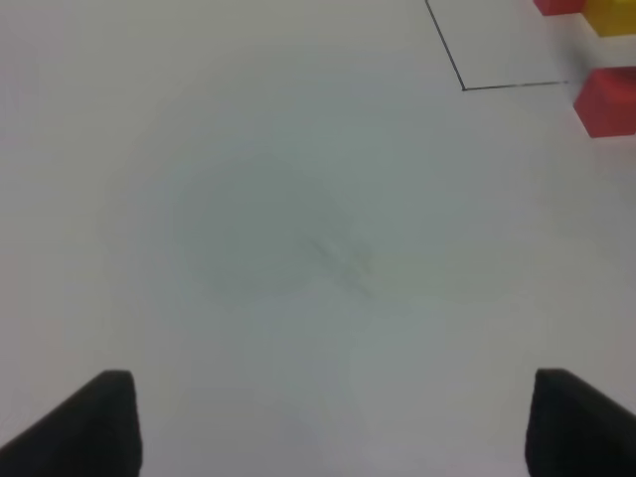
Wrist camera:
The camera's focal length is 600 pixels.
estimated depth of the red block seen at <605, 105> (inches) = 20
